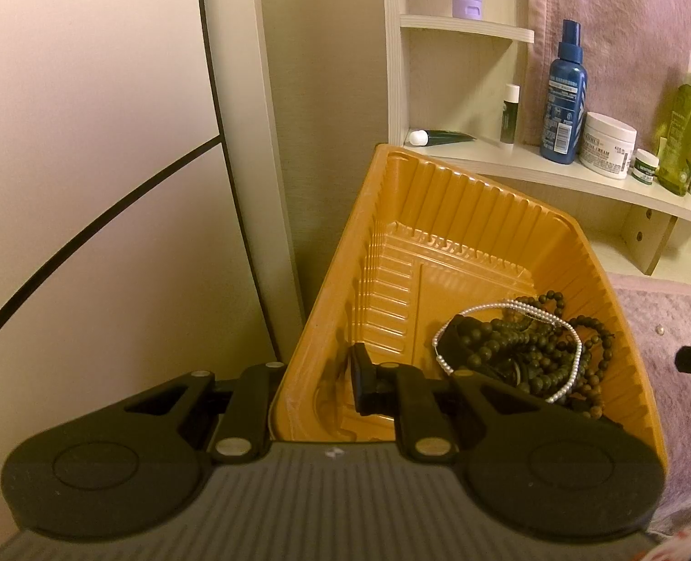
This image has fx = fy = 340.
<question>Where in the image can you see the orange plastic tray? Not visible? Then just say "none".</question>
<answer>(388, 234)</answer>
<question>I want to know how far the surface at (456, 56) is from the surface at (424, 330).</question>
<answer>about 11.7 in</answer>
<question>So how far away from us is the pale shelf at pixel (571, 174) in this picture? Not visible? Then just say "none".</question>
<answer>about 10.6 in</answer>
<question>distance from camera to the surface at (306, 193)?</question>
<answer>about 18.7 in</answer>
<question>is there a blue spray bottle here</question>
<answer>yes</answer>
